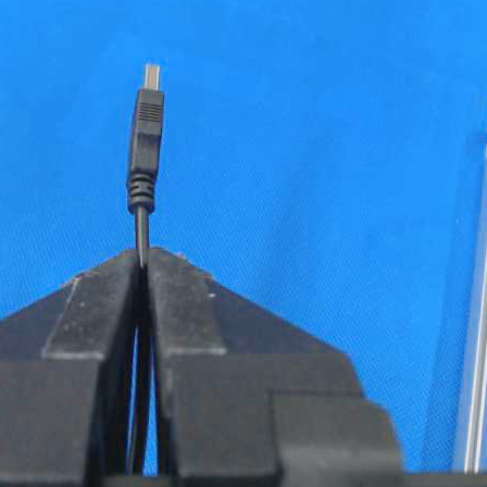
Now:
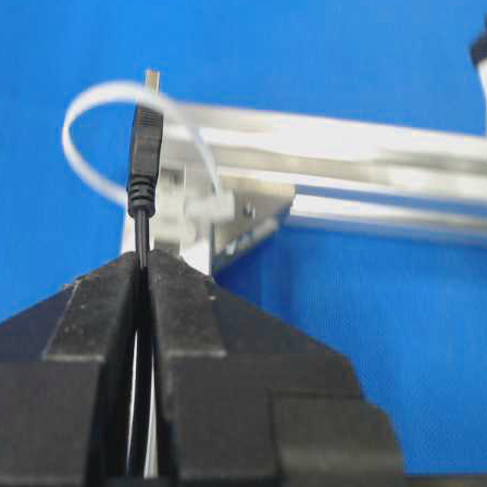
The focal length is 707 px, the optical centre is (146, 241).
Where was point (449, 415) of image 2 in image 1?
out of view
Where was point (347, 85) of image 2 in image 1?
out of view
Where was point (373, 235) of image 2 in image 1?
out of view
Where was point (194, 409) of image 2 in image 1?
on the gripper
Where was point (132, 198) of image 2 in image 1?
moved
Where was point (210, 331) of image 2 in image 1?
on the gripper
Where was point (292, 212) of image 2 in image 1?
out of view
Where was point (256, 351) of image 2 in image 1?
on the gripper
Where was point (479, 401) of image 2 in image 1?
out of view
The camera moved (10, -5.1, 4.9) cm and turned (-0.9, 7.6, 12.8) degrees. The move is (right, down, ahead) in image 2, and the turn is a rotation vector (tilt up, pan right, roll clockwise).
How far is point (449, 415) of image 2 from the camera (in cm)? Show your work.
In image 1: out of view, so can't triangulate
Estimated depth ≈ 22.5 cm
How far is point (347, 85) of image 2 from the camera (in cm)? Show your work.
In image 1: out of view, so can't triangulate
Estimated depth ≈ 29.4 cm
